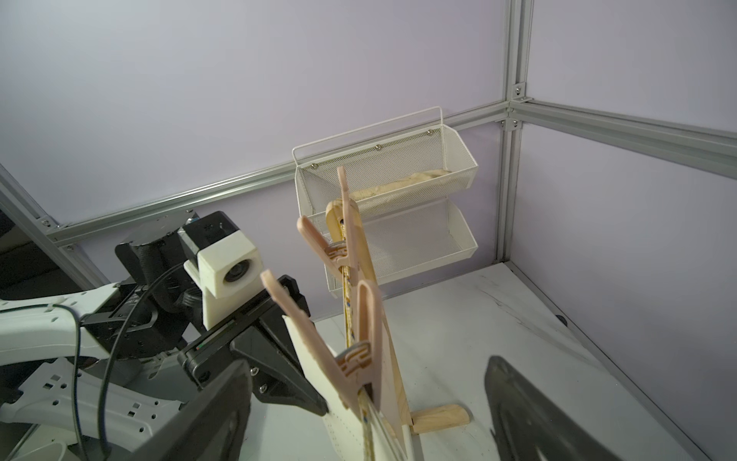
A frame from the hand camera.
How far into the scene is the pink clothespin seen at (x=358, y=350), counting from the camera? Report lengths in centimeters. around 10.5 cm
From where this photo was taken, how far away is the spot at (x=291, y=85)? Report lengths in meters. around 0.493 m
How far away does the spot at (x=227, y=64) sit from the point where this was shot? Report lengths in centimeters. around 46.3 cm
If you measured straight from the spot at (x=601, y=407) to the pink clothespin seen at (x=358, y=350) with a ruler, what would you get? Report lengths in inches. around 22.5 in
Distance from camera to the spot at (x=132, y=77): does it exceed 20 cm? yes
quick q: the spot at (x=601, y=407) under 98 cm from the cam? yes
